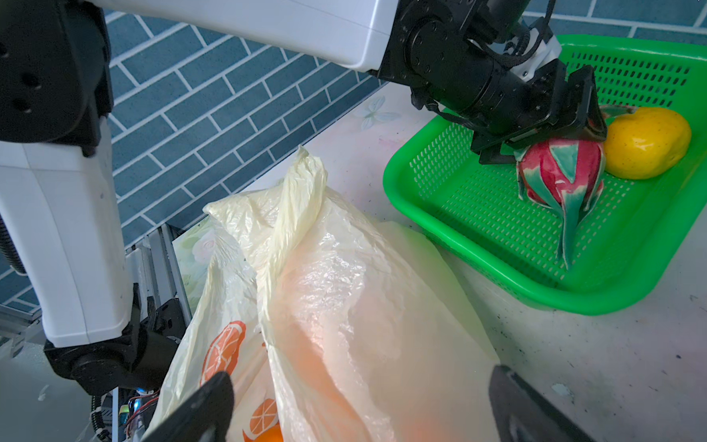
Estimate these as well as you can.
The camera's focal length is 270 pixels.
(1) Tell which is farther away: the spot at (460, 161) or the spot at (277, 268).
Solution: The spot at (460, 161)
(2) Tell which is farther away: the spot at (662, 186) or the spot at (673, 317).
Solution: The spot at (662, 186)
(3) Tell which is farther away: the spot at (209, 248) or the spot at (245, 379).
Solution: The spot at (209, 248)
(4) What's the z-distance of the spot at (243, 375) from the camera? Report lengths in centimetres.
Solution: ~24.4 centimetres
